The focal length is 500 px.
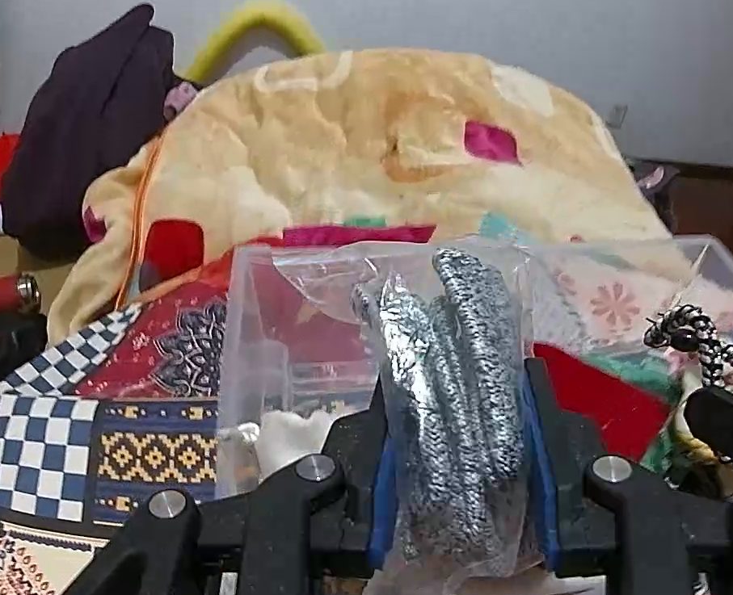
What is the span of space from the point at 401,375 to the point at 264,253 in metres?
0.126

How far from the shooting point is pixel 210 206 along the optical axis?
553 mm

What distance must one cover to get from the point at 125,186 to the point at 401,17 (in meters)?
1.072

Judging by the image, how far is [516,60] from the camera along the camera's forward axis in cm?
143.0

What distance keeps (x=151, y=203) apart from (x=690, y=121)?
2057 millimetres

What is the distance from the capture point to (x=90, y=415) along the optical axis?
0.229 meters

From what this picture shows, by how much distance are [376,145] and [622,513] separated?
0.632m

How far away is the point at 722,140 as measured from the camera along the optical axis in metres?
1.761

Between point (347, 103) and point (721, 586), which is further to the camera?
point (347, 103)

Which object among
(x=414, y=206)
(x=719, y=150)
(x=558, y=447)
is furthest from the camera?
(x=719, y=150)

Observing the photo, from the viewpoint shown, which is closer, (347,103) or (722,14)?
(347,103)

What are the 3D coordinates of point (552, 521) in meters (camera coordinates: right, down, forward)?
(0.027, 0.036, 0.069)

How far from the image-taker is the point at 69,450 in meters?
0.214

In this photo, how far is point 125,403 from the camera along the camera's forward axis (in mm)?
238

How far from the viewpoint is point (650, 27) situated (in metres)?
1.360

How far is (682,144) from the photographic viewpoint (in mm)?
1749

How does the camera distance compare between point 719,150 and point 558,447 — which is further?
point 719,150

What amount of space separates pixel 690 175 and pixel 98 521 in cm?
239.8

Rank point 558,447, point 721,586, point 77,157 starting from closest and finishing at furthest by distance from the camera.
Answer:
point 721,586 → point 558,447 → point 77,157

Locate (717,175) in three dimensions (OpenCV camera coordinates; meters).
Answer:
(1.643, -0.561, 1.874)

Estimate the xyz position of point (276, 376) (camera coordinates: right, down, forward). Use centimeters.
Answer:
(-4.4, 3.8, 23.6)

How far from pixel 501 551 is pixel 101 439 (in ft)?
0.679

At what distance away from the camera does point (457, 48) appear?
1.386 metres
